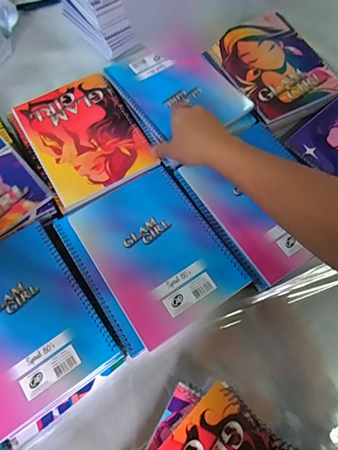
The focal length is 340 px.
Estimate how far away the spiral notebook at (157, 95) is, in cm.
52.0
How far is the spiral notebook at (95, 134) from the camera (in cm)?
49.4
